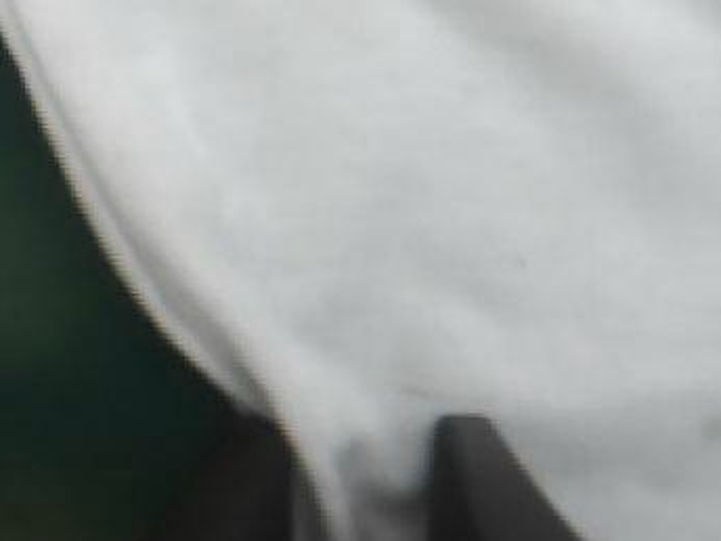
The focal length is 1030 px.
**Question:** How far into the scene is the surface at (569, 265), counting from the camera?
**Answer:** 11.7 cm.

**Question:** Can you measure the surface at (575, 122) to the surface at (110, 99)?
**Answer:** 5.2 cm.

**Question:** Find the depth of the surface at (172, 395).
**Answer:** 11.5 cm.

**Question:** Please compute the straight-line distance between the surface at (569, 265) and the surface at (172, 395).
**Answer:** 4.7 cm.

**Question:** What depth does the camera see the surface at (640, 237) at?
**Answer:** 11.8 cm.

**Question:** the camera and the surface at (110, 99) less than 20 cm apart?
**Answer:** Yes.

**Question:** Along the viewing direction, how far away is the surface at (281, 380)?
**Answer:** 11.6 cm.

